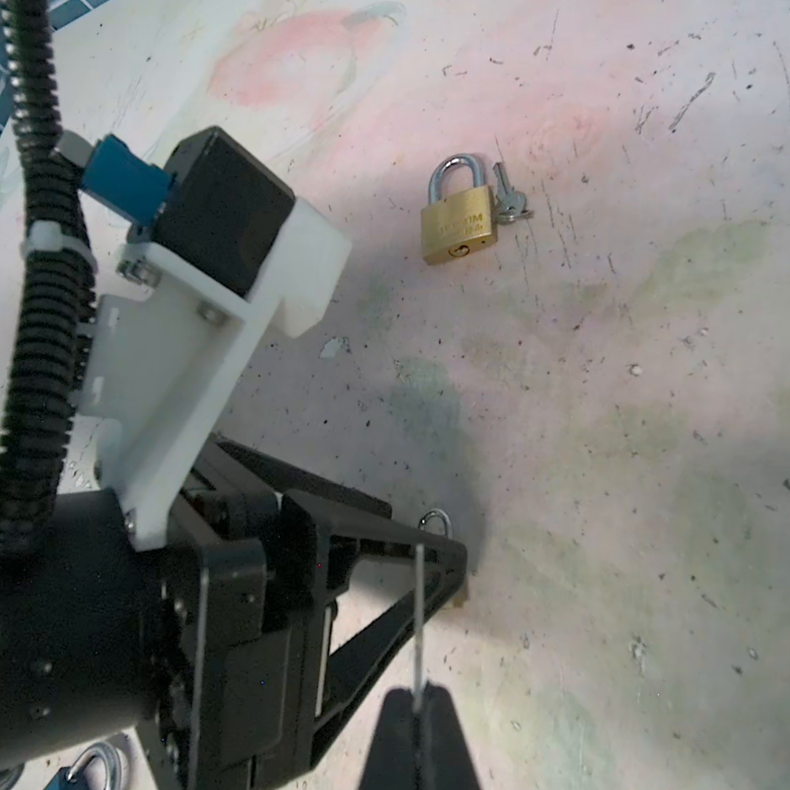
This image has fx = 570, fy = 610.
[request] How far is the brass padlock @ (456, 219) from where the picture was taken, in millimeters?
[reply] Approx. 263 mm
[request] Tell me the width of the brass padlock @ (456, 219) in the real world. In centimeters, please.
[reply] Approx. 3.5 cm
